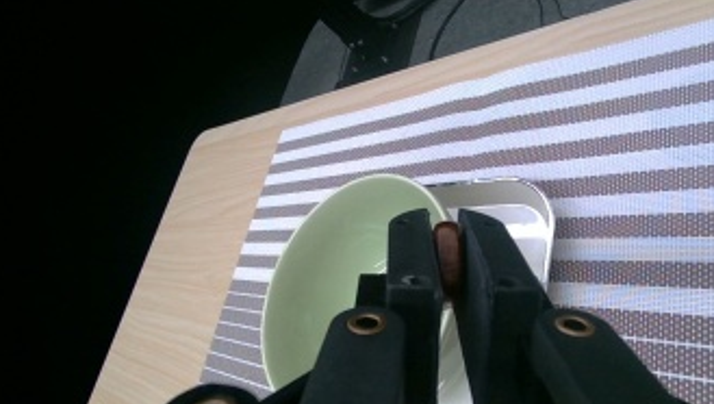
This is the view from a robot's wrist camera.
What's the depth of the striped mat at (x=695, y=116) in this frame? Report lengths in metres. 0.210
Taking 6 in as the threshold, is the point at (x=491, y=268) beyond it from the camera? no
